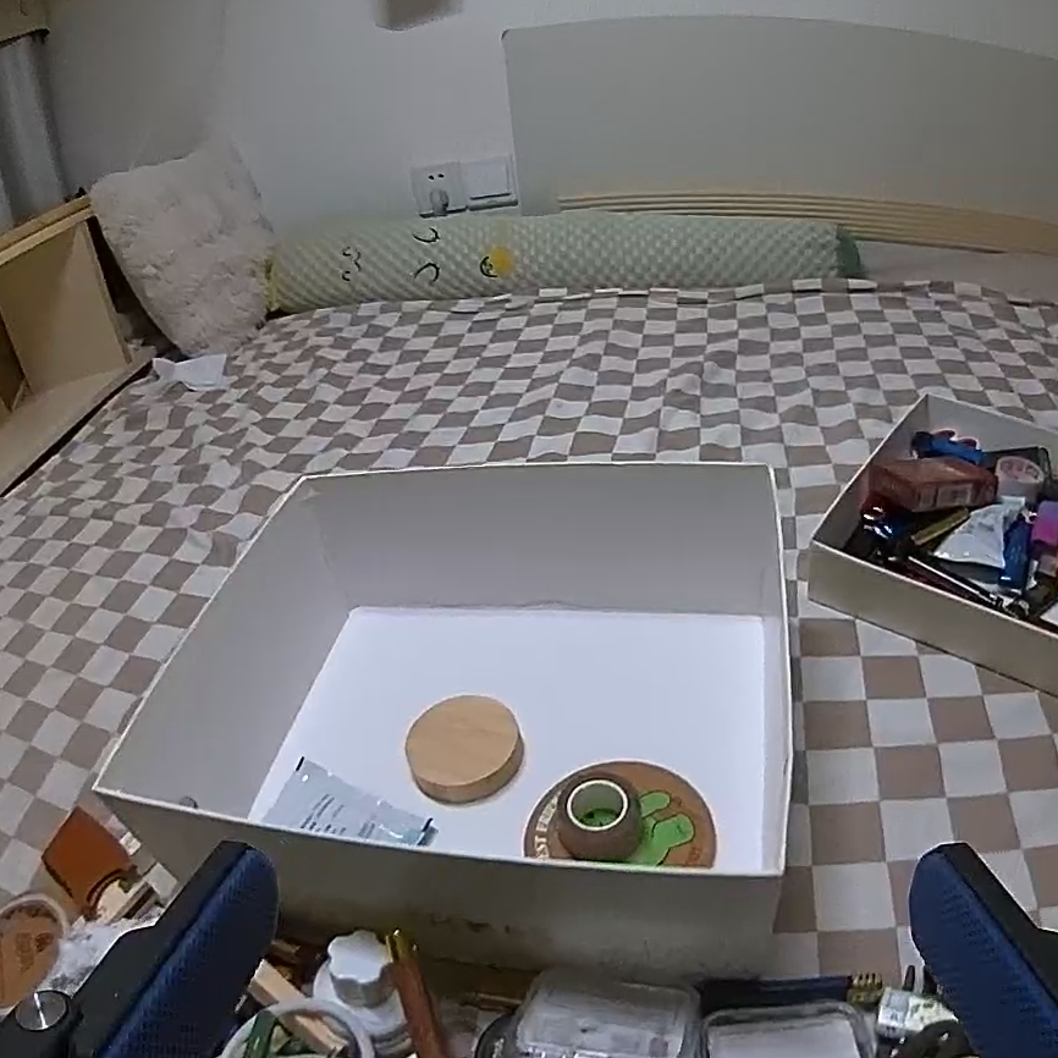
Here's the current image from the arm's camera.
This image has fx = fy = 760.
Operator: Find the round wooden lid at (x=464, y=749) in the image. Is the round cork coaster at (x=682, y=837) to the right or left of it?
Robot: Right.
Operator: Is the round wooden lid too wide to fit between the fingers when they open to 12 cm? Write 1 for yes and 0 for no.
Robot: 0
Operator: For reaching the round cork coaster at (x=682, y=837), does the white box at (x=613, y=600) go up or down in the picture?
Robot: Down.
